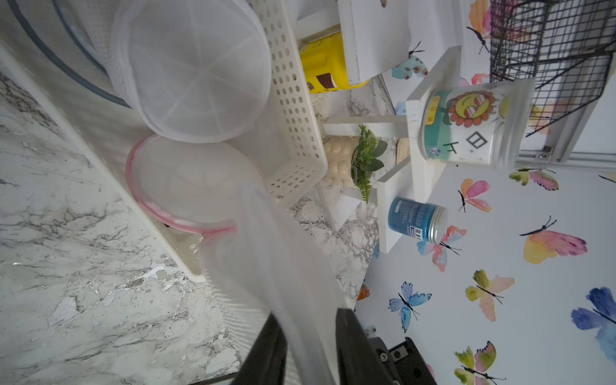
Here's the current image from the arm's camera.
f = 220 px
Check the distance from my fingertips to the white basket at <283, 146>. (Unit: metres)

0.326 meters.

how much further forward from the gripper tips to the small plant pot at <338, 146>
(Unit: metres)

0.346 meters.

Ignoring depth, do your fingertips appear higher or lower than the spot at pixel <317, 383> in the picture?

Higher.

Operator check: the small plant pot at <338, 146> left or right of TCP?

Right.

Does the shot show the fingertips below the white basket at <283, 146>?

Yes.

